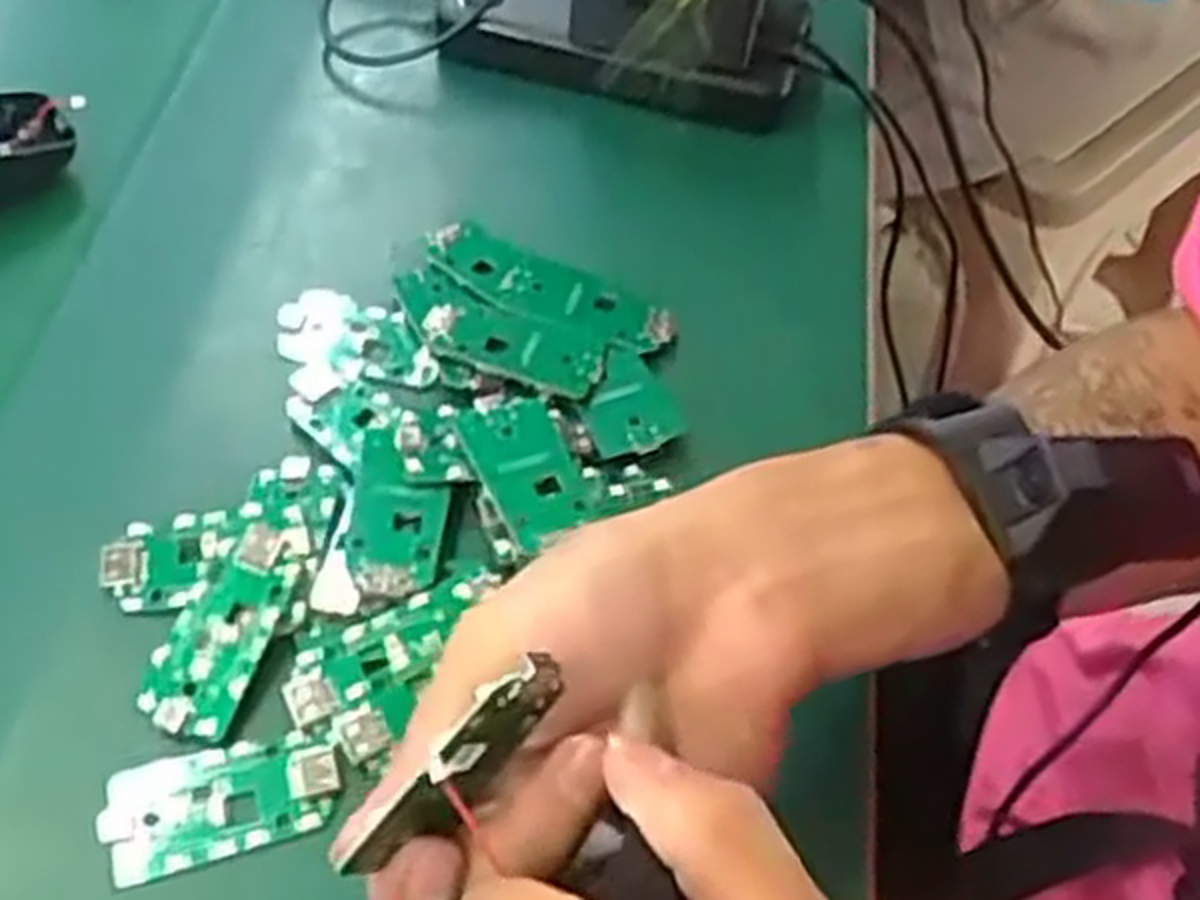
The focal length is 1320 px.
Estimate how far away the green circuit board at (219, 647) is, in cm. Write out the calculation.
Opposite edges: (276, 528), (169, 737)
Real size ≈ 7.1 cm
Apparent size = √((276 − 169)² + (737 − 528)²) = 235 px
Distance = focal length × real size ÷ apparent size = 1320 × 7.1 ÷ 235 = 39.9 cm
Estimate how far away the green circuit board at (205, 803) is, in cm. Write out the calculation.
Opposite edges: (97, 838), (340, 765)
Real size ≈ 7.1 cm
Apparent size = √((340 − 97)² + (838 − 765)²) = 254 px
Distance = focal length × real size ÷ apparent size = 1320 × 7.1 ÷ 254 = 36.9 cm
